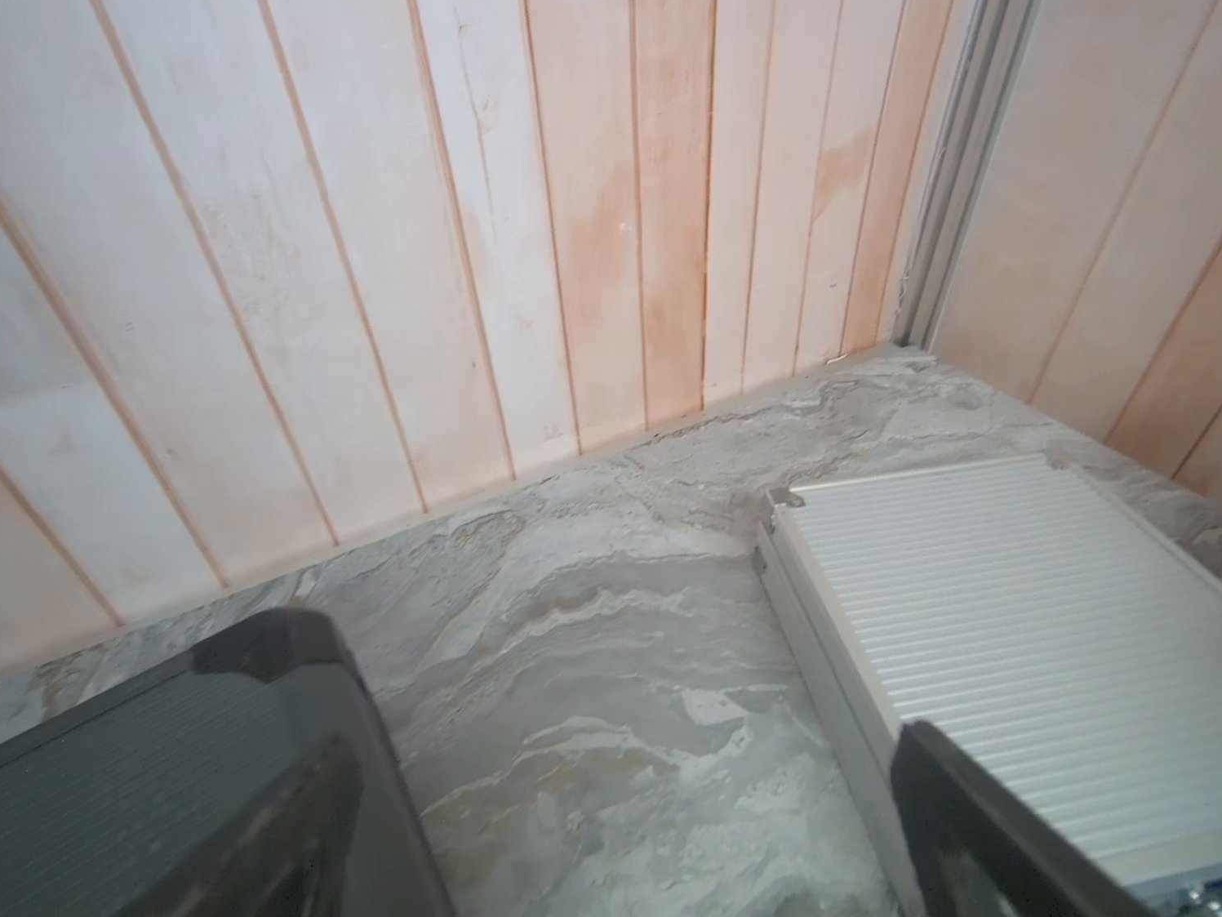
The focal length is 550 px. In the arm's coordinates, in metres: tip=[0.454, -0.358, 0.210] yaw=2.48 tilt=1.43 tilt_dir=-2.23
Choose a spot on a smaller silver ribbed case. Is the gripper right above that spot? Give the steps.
Smaller silver ribbed case: at (1002, 617)
Spot straight below the gripper: below the image
Gap right in the image ≈ 0.176 m
Gap up in the image ≈ 0.121 m
Image right, in the arm's axes = (cos(yaw), sin(yaw)) = (cos(2.48), sin(2.48)) = (-0.789, 0.614)
Image up, in the arm's axes = (-sin(yaw), cos(yaw)) = (-0.614, -0.789)
Move = gap right × image right + gap up × image up = 0.176 × (-0.789, 0.614) + 0.121 × (-0.614, -0.789) = (-0.213, 0.013) m
Target = tip + move = (0.454, -0.358) + (-0.213, 0.013) = (0.241, -0.345) m
Distance to move = √((-0.213)² + 0.013²) = 0.213 m
Lined up (within 0.02 m)? 0.213 ≥ 0.02, so no
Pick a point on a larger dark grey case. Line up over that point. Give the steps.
Larger dark grey case: at (70, 787)
Spot straight below the gripper: below the image
Gap right in the image ≈ -0.190 m
Gap up in the image ≈ 0.039 m
Image right, in the arm's axes = (cos(yaw), sin(yaw)) = (cos(2.48), sin(2.48)) = (-0.789, 0.614)
Image up, in the arm's axes = (-sin(yaw), cos(yaw)) = (-0.614, -0.789)
Move = gap right × image right + gap up × image up = -0.190 × (-0.789, 0.614) + 0.039 × (-0.614, -0.789) = (0.126, -0.147) m
Target = tip + move = (0.454, -0.358) + (0.126, -0.147) = (0.580, -0.505) m
Distance to move = √(0.126² + (-0.147)²) = 0.194 m
Lined up before moving (within 0.02 m)? 0.194 ≥ 0.02, so no
